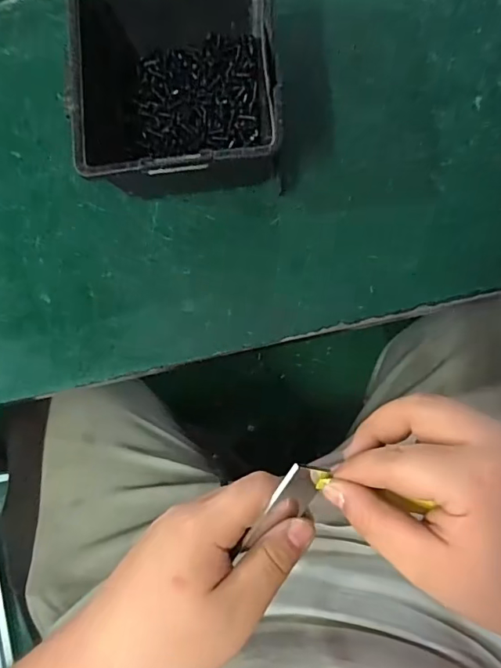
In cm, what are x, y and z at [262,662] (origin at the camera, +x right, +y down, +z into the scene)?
(0.7, 18.8, 26.3)

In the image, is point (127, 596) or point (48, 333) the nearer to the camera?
point (127, 596)

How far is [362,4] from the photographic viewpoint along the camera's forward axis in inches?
14.78

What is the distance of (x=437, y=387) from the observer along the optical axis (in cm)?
48.5

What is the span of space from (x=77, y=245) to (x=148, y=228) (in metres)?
0.052

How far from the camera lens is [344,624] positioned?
0.949ft

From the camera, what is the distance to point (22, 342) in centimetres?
34.7

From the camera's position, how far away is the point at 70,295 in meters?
0.352

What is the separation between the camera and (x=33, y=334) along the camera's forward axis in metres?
0.348

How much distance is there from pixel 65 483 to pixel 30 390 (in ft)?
0.532

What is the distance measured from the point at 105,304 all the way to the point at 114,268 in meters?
0.026

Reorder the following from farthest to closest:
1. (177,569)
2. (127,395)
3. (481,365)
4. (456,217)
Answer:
(127,395)
(481,365)
(456,217)
(177,569)

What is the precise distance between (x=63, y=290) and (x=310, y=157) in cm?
18.9

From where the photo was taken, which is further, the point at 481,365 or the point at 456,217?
the point at 481,365

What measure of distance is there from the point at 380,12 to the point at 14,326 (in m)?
0.322

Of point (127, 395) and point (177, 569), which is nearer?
point (177, 569)

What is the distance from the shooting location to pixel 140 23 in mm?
355

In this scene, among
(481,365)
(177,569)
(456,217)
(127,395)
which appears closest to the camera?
(177,569)

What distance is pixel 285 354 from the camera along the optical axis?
1.072 m

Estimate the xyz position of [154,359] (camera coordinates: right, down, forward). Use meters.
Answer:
(-0.065, 0.018, 0.338)

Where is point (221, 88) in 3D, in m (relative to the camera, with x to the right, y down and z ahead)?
(-0.020, -0.156, 0.358)

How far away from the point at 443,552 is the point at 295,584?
155 mm

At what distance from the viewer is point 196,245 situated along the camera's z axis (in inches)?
13.80
